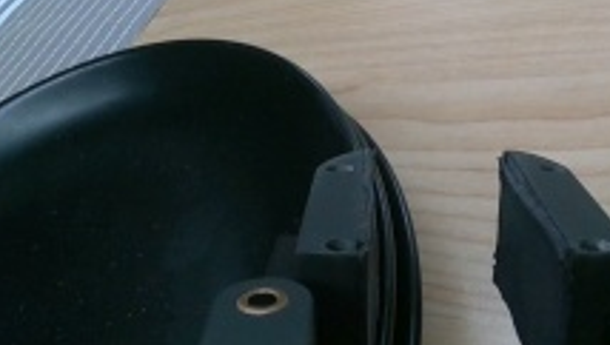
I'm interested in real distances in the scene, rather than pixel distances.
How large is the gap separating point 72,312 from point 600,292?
165 millimetres

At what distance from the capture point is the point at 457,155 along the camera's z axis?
0.616 ft

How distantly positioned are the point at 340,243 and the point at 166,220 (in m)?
0.132

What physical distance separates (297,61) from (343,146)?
0.347 feet

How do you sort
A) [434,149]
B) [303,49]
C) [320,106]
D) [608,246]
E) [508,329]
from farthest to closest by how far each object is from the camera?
[303,49], [434,149], [320,106], [508,329], [608,246]

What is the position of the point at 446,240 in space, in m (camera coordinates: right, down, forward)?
(0.040, 0.019, 0.170)

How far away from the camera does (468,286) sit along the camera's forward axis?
0.518ft

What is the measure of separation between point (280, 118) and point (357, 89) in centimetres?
5.4

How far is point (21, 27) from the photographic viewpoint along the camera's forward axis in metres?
0.420

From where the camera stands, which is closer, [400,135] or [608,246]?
[608,246]

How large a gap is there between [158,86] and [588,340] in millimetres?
174

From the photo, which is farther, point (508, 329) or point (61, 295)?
point (61, 295)

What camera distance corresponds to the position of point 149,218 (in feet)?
0.671

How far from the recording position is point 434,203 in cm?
18.0

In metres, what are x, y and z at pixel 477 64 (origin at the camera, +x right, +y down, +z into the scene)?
(0.060, -0.038, 0.210)

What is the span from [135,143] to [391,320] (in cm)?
13.6

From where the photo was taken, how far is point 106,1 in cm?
38.8

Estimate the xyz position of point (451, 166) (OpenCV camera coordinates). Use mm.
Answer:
(45, -2, 186)

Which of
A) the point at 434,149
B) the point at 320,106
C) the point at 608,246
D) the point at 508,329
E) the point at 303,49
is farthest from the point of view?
the point at 303,49

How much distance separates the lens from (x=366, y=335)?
76 mm

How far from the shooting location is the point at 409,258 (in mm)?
125

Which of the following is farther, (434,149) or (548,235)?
(434,149)

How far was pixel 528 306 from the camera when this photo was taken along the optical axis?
3.36 inches
